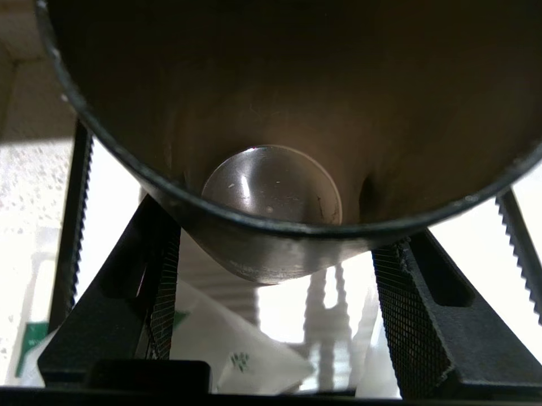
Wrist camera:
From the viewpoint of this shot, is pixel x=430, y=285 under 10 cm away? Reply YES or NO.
YES
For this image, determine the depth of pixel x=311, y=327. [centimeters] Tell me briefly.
The estimated depth of pixel x=311, y=327 from the camera is 16.1 cm.
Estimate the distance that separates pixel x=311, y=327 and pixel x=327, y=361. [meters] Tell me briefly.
A straight line from pixel x=311, y=327 to pixel x=327, y=361 would be 0.015 m long.
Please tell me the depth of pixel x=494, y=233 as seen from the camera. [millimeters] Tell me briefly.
From the lens, pixel x=494, y=233 is about 193 mm away.
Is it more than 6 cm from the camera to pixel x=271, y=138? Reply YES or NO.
YES
